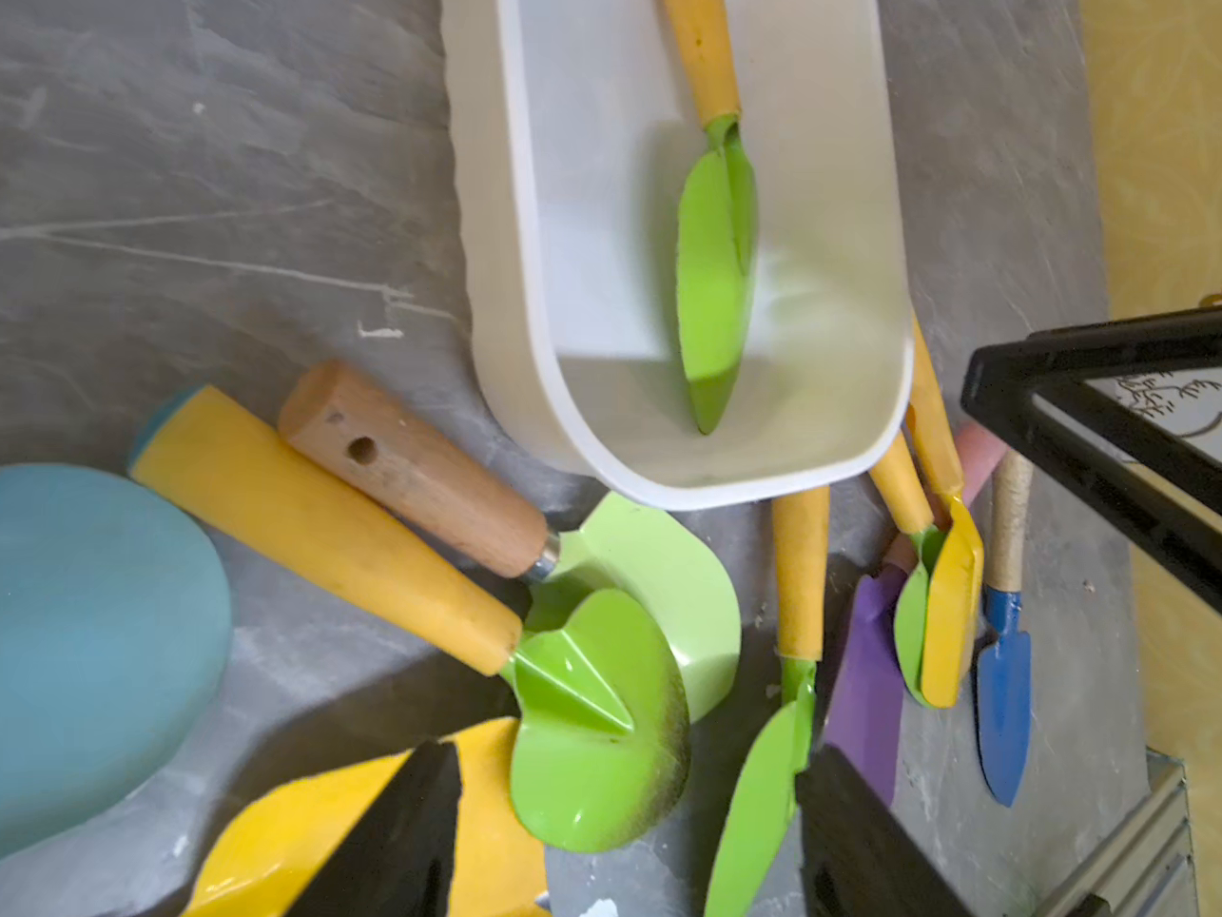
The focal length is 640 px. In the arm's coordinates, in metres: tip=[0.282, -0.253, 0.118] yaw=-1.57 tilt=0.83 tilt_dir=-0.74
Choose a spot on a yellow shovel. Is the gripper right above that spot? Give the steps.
Yellow shovel: pixel (272, 849)
Going straight down, the gripper lands at: (385, 641)
Error right in the picture ≈ -0.028 m
Error up in the picture ≈ -0.043 m
Picture right, in the arm's axes = (cos(yaw), sin(yaw)) = (cos(-1.57), sin(-1.57)) = (0.001, -1.000)
Picture up, in the arm's axes = (-sin(yaw), cos(yaw)) = (1.000, 0.001)
Move = error right · picture right + error up · picture up = -0.028 · (0.001, -1.000) + (-0.043) · (1.000, 0.001) = (-0.043, 0.028) m
Target = tip + move = (0.282, -0.253) + (-0.043, 0.028) = (0.239, -0.225) m
Length of the move = √((-0.043)² + 0.028²) = 0.051 m
Lined up (within 0.02 m)? 0.051 ≥ 0.02, so no
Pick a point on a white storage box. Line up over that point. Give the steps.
White storage box: pixel (576, 136)
Going straight down, the gripper lands at: (385, 641)
Error right in the picture ≈ 0.061 m
Error up in the picture ≈ 0.162 m
Picture right, in the arm's axes = (cos(yaw), sin(yaw)) = (cos(-1.57), sin(-1.57)) = (0.001, -1.000)
Picture up, in the arm's axes = (-sin(yaw), cos(yaw)) = (1.000, 0.001)
Move = error right · picture right + error up · picture up = 0.061 · (0.001, -1.000) + 0.162 · (1.000, 0.001) = (0.162, -0.061) m
Target = tip + move = (0.282, -0.253) + (0.162, -0.061) = (0.444, -0.314) m
Length of the move = √(0.162² + (-0.061)²) = 0.173 m
Lined up before the move (within 0.02 m)? 0.173 ≥ 0.02, so no
